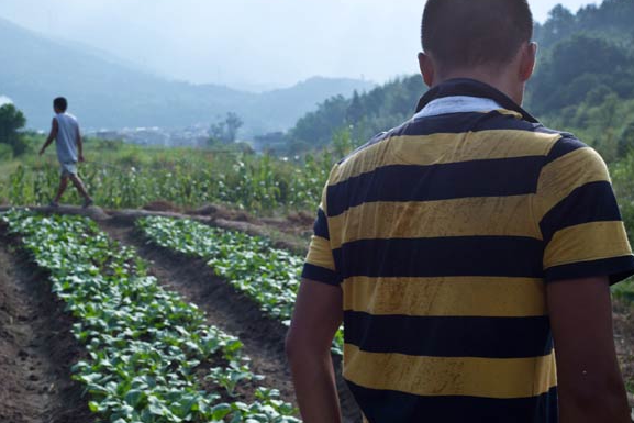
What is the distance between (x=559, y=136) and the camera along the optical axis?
4.24 ft

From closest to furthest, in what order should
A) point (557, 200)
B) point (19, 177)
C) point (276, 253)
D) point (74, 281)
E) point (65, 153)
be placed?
point (557, 200) < point (74, 281) < point (276, 253) < point (65, 153) < point (19, 177)

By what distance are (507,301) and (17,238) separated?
1002 cm

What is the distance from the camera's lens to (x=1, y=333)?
5952 millimetres

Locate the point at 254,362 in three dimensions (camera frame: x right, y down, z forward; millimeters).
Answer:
(-569, 1340, 5546)

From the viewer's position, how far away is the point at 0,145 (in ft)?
101

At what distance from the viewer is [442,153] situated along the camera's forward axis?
1352 mm

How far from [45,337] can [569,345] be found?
19.1 feet

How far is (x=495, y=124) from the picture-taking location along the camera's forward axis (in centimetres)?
135

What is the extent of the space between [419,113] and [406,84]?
138 feet

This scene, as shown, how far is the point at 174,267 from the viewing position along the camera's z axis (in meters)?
8.78

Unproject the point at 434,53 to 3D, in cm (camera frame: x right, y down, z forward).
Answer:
(28, -39, 152)

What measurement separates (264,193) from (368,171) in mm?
13760

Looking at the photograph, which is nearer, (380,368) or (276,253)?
(380,368)

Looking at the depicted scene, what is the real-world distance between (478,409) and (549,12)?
5480 cm

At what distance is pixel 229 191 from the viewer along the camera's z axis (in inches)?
621

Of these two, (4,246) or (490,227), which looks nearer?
(490,227)

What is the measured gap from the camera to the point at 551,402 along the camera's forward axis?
145cm

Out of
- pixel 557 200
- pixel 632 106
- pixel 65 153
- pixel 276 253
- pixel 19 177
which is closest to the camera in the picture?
pixel 557 200

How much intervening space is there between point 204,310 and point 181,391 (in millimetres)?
2774

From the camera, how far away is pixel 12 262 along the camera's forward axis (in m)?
8.79

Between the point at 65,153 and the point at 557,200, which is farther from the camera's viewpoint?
the point at 65,153

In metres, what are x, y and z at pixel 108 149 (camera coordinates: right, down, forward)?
(-11.59, -3.40, 32.95)
